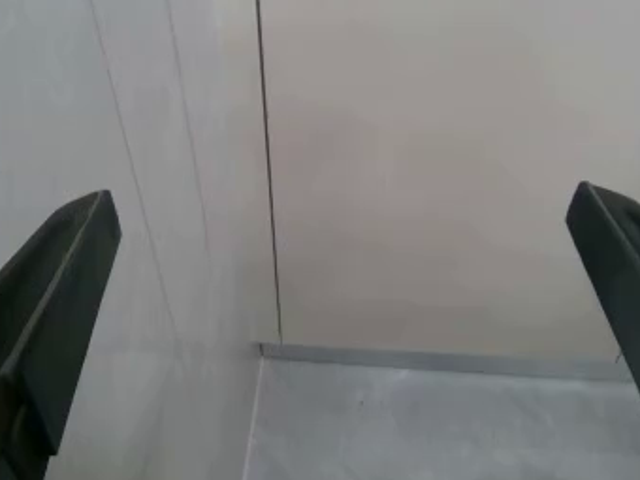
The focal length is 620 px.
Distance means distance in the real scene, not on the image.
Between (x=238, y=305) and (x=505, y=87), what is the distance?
0.331 m

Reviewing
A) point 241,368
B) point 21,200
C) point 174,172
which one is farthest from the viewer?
point 241,368

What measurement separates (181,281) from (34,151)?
0.677 ft

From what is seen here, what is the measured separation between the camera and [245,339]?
69.9 cm

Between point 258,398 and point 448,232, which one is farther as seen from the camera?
point 258,398

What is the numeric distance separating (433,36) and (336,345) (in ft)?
1.335

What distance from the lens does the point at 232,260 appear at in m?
0.577

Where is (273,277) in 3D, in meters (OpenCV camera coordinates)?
(-0.052, 0.042, 0.678)

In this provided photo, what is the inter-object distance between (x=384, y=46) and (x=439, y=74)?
0.168 ft

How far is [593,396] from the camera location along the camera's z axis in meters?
0.853

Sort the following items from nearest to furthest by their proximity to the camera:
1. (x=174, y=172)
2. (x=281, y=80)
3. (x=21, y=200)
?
(x=21, y=200)
(x=174, y=172)
(x=281, y=80)

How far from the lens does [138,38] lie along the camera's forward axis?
304mm

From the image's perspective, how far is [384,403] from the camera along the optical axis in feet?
2.745

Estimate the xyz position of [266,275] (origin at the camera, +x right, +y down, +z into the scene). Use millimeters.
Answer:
(-60, 40, 675)

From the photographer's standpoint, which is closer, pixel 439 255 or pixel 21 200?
pixel 21 200

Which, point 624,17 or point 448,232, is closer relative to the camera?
point 624,17

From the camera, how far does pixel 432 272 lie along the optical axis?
0.656 m

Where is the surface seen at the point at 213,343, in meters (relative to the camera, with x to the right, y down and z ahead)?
(-0.092, 0.089, 0.523)

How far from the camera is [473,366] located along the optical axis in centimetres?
86.8

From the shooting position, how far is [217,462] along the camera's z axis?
23.07 inches

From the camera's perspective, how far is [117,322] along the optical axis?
304 millimetres

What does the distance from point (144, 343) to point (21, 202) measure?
15.2cm

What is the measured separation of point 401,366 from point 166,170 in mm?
596
